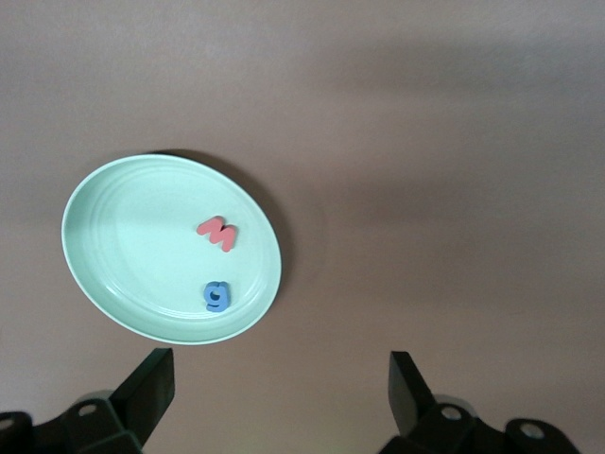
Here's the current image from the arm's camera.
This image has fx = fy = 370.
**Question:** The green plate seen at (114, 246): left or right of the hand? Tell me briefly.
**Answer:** Left, that's it.

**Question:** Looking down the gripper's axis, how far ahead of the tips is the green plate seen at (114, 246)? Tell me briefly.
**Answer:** 7 inches ahead.

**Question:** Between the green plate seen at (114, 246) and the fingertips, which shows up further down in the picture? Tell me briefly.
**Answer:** In the picture, the fingertips appear further down.

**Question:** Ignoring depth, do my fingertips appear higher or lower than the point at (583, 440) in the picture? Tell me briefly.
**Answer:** In the picture, the fingertips appear higher than the point at (583, 440).

